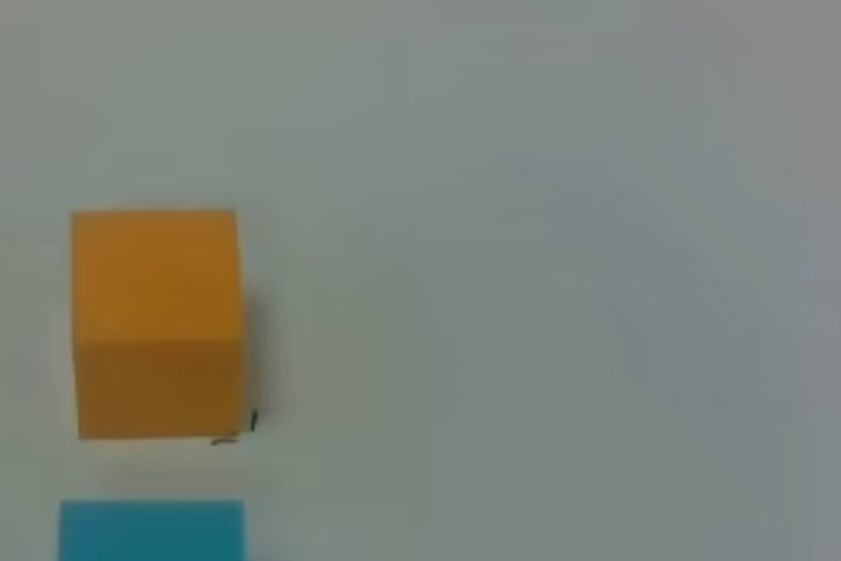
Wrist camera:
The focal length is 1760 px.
Suppose two copies of the orange cube at pixel 157,296 slid sideways at the same speed in opposite directions. Which way, right or left, is the one that exits the photo first going?
1. right
2. left
=> 2
Between the orange cube at pixel 157,296 and the image centre, which has the larger pixel x-coordinate, the centre or the object?
1. the centre
2. the object
=> 1
